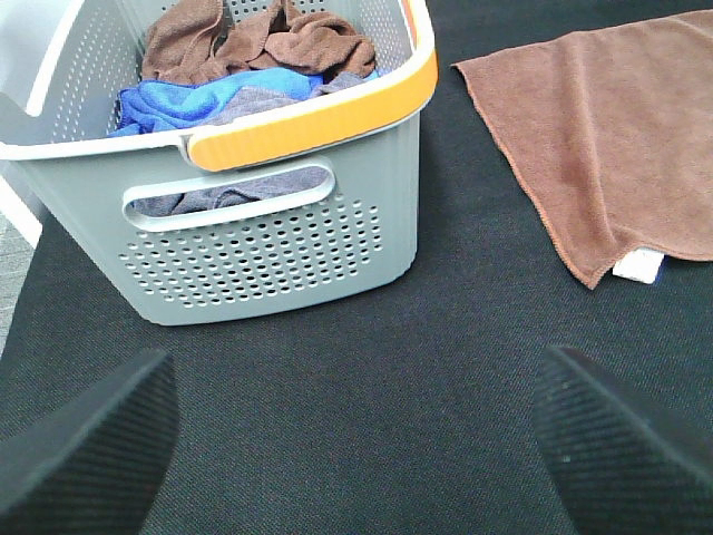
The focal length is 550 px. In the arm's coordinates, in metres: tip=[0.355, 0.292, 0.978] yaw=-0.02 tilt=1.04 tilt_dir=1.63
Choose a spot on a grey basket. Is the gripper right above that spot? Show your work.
Grey basket: at (266, 224)
Going straight down, the gripper lands: below the picture
Gap right in the picture ≈ -0.070 m
Gap up in the picture ≈ 0.176 m
Picture right, in the arm's axes = (cos(yaw), sin(yaw)) = (cos(-0.02), sin(-0.02)) = (1.000, -0.020)
Picture up, in the arm's axes = (-sin(yaw), cos(yaw)) = (0.020, 1.000)
Move = gap right · picture right + gap up · picture up = -0.070 · (1.000, -0.020) + 0.176 · (0.020, 1.000) = (-0.066, 0.177) m
Goal = tip + move = (0.355, 0.292) + (-0.066, 0.177) = (0.289, 0.469) m
Distance to move = √((-0.066)² + 0.177²) = 0.189 m
Lined up (within 0.02 m)? 0.189 ≥ 0.02, so no
